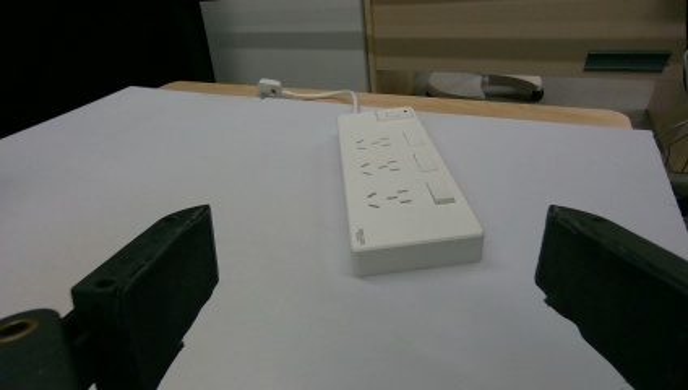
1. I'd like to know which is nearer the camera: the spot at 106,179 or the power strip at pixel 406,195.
power strip at pixel 406,195
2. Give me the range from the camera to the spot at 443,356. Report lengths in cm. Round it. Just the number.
18
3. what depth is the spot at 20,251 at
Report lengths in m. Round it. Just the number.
0.30
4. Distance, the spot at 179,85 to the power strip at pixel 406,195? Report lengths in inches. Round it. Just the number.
25
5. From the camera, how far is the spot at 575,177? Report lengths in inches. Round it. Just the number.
12
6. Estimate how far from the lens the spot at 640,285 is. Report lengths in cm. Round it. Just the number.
7
